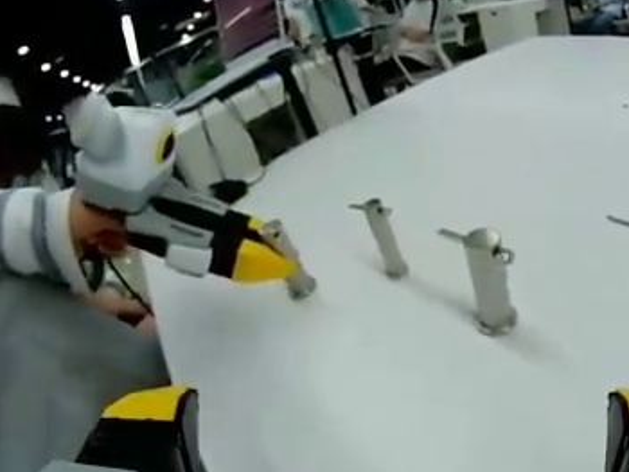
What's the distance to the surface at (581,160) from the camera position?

~299 mm.

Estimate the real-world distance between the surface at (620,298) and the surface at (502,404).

~100 mm.

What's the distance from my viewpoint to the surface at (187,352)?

~306 mm.

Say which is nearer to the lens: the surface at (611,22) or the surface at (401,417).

The surface at (401,417).

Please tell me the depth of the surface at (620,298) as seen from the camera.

~169 mm.

